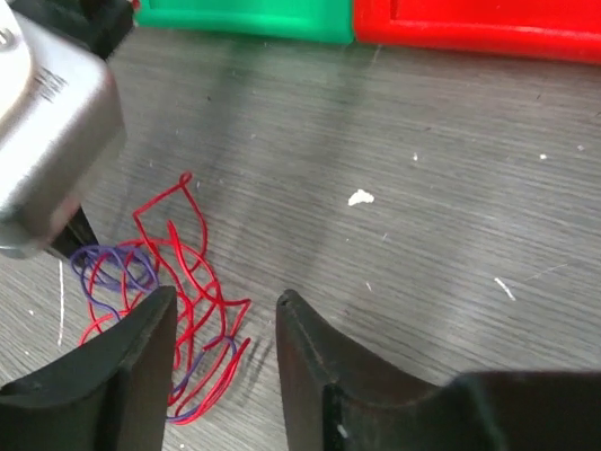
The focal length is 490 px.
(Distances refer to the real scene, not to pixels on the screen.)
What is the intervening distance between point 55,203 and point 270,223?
130mm

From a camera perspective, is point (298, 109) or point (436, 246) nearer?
point (436, 246)

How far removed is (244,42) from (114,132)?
0.539 ft

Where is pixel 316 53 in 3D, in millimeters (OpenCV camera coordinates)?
(7, -82, 237)

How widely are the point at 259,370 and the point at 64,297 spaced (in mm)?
126

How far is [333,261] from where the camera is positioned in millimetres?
210

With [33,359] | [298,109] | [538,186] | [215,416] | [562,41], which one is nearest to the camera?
[562,41]

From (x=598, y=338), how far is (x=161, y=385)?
0.144 metres

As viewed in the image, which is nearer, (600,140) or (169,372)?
(169,372)

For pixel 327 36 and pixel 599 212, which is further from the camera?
pixel 327 36

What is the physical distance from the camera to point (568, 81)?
19.6 cm

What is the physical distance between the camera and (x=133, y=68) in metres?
0.279

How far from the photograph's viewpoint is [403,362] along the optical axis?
0.192 meters

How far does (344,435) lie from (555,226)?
0.151m

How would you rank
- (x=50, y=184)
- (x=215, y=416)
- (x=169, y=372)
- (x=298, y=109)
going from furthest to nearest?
(x=298, y=109) > (x=215, y=416) > (x=169, y=372) > (x=50, y=184)

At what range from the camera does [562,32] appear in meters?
0.168

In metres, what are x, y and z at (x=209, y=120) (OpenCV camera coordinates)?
(-0.048, -0.055, 0.251)

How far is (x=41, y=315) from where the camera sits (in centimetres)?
26.2

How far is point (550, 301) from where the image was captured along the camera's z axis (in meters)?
0.180

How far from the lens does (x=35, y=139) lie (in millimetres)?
88

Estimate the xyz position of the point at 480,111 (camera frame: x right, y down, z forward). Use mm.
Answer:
(70, -45, 204)

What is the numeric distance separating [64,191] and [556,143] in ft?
0.563

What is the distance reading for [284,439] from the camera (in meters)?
0.199
